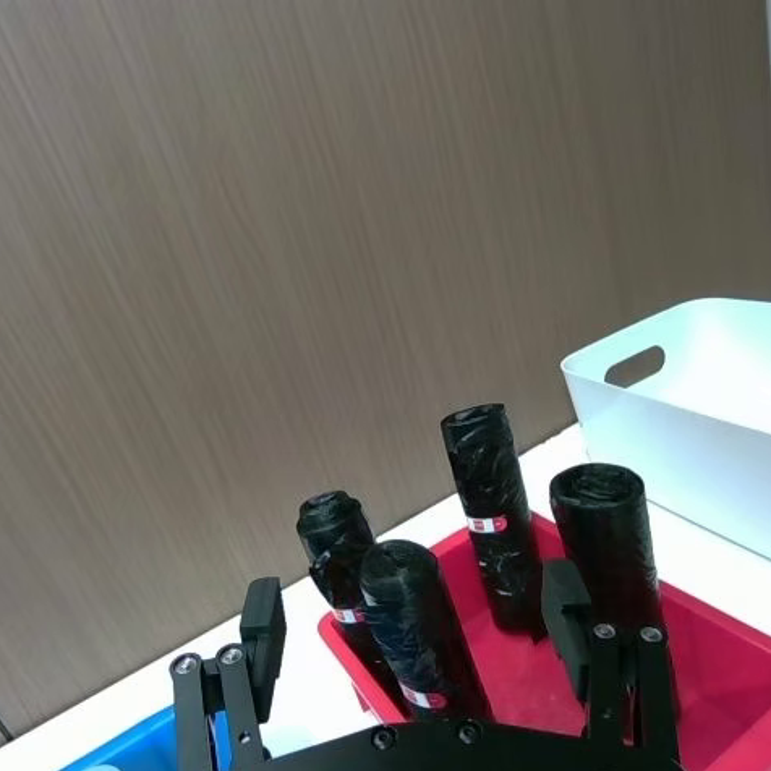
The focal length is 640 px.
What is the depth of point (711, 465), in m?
0.455
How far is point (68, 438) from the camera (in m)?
0.493
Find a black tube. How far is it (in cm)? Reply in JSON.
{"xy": [478, 438], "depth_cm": 41.8}
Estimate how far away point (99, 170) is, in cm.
47.1
